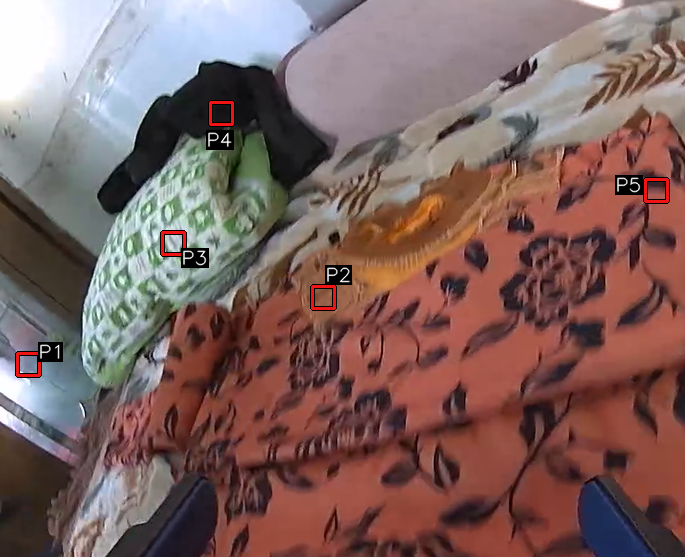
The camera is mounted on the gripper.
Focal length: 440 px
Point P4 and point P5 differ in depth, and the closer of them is point P5.
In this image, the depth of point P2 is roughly 420 millimeters.
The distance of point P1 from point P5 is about 1346 millimeters.
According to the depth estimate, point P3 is 597 millimeters from the camera.
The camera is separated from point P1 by 983 millimeters.
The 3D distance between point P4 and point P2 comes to 417 millimeters.
